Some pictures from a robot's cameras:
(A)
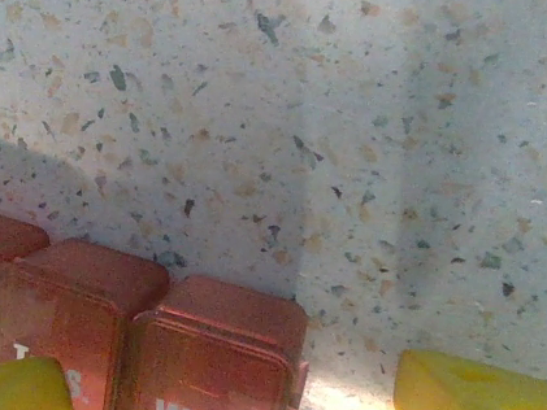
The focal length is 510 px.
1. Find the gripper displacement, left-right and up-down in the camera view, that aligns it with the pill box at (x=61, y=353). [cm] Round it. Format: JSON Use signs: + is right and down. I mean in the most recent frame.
{"right_cm": -3, "down_cm": -1}
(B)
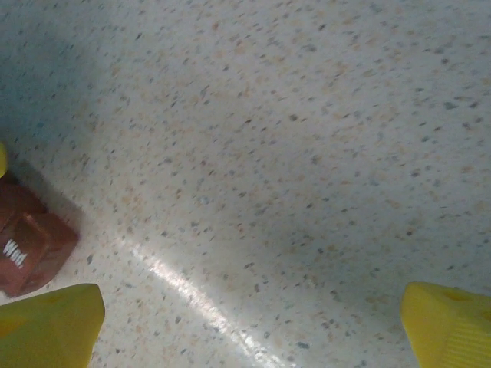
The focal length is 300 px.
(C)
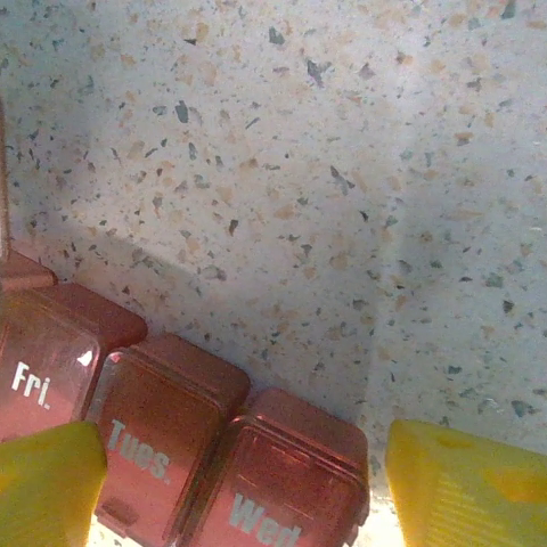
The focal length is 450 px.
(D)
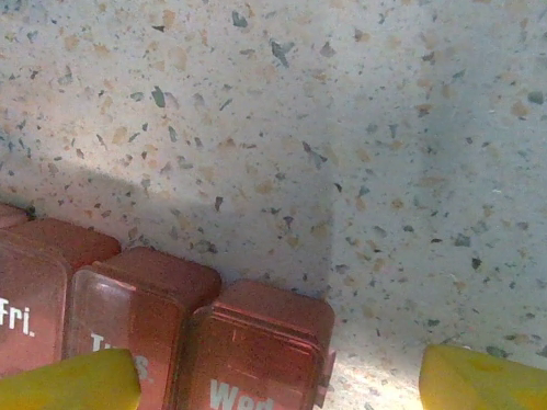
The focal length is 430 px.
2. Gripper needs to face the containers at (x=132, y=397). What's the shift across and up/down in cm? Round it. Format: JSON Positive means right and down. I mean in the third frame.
{"right_cm": -2, "down_cm": -1}
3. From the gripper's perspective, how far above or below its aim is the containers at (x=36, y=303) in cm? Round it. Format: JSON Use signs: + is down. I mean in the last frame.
{"down_cm": -1}
